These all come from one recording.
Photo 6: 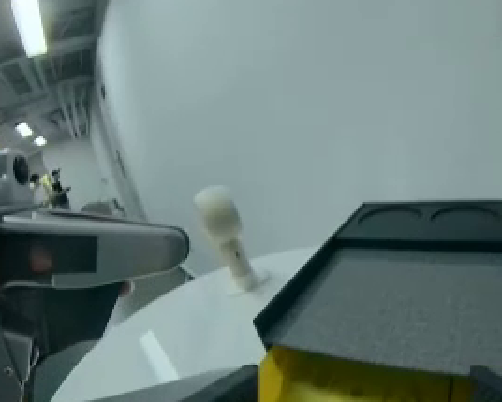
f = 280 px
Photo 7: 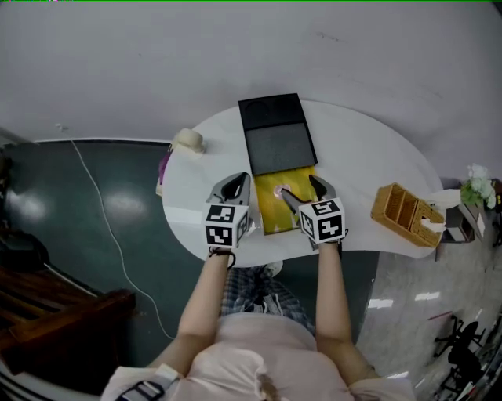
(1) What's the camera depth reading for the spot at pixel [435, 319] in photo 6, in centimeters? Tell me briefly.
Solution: Depth: 16.2 centimetres.
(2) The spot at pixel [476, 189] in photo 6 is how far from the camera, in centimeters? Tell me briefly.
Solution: 31.3 centimetres from the camera.
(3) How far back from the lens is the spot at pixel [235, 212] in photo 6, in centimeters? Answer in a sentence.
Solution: It's about 39.5 centimetres away.
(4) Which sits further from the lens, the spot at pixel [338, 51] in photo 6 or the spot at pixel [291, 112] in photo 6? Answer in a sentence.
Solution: It would be the spot at pixel [291, 112] in photo 6.
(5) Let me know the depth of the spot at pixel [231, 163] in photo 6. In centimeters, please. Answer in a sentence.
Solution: That's 91.4 centimetres.
